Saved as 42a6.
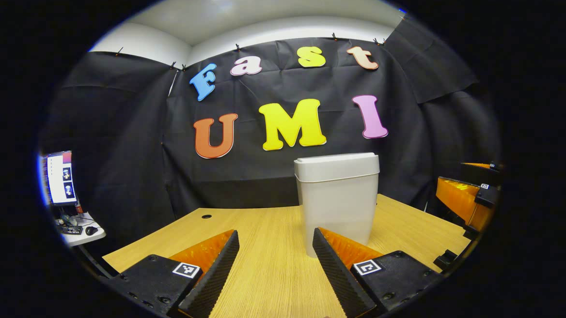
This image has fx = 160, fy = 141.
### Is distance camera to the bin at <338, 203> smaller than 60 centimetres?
Yes.

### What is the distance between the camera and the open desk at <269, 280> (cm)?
23.2

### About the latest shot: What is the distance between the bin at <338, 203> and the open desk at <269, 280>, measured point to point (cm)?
24.5

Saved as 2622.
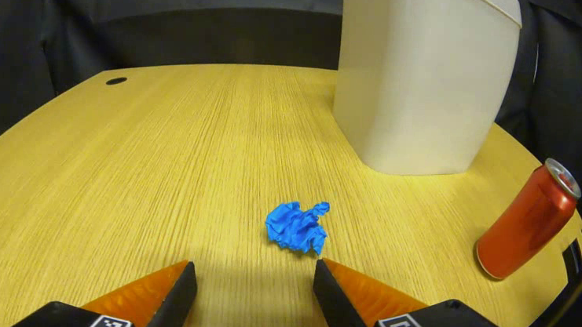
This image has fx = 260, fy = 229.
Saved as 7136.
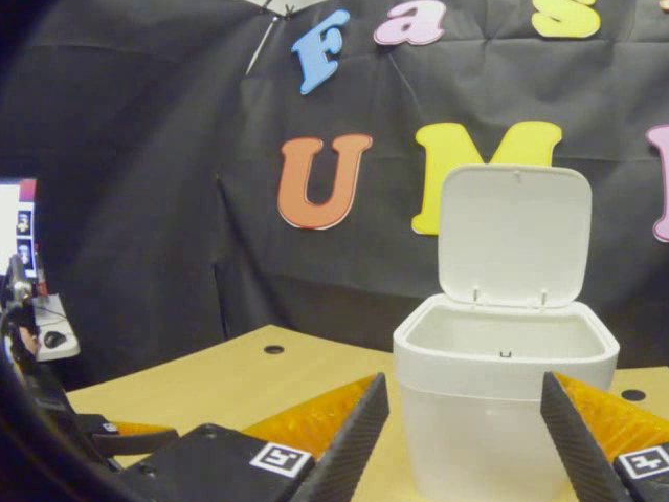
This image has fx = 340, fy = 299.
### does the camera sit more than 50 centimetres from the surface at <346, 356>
Yes.

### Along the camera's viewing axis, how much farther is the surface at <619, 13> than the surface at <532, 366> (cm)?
20.0

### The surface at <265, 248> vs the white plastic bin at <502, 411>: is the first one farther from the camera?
Yes.

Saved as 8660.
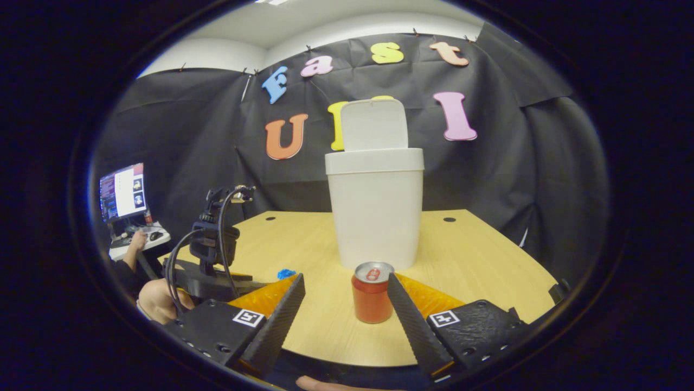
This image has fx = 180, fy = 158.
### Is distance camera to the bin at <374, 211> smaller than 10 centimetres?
No.

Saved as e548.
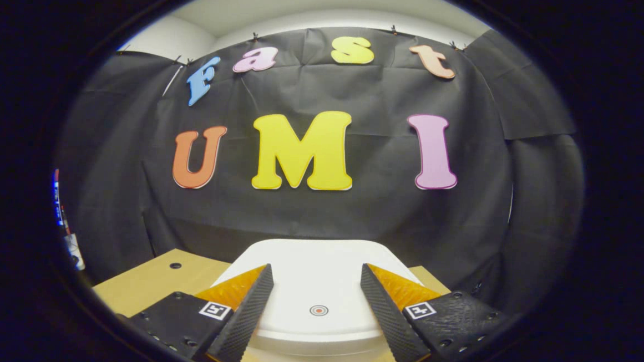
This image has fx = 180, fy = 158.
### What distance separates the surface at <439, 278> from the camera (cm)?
51.8

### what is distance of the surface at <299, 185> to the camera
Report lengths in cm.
59.1

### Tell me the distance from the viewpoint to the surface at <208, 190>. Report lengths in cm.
60.1

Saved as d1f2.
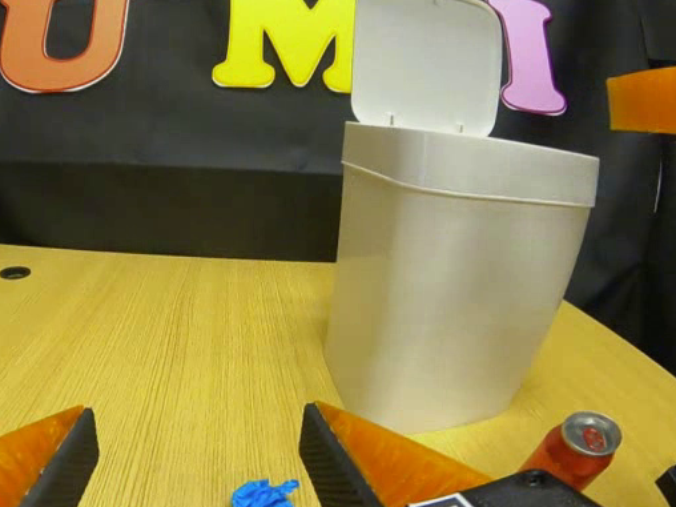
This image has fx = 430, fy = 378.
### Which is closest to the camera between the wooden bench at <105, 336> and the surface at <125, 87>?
wooden bench at <105, 336>

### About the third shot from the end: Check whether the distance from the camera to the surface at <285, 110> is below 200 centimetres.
Yes.

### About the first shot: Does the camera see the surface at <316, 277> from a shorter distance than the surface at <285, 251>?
Yes.

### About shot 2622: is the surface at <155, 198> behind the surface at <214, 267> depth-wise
Yes.

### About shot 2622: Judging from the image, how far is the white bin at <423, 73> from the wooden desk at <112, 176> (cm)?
31.8

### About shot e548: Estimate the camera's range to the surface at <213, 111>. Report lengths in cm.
62.5

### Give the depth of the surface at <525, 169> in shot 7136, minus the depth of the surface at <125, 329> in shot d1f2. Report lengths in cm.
-9.5

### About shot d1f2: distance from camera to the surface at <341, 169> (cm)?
72.4

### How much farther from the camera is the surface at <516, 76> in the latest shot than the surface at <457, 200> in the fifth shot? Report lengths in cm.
21.2

